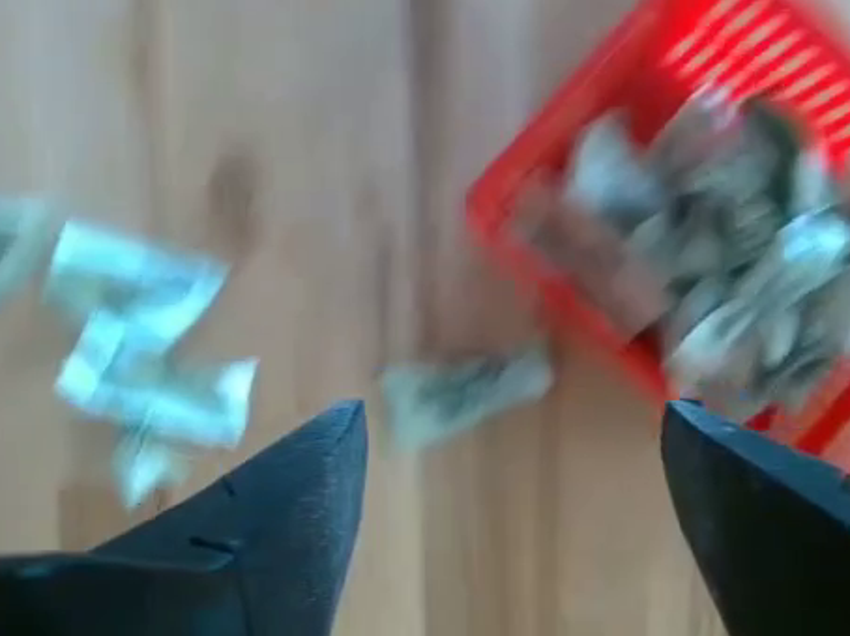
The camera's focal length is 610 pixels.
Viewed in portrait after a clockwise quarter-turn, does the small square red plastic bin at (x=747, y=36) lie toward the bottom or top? bottom
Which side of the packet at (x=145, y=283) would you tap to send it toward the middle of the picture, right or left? left
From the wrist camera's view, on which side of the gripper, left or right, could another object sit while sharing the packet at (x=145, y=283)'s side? left
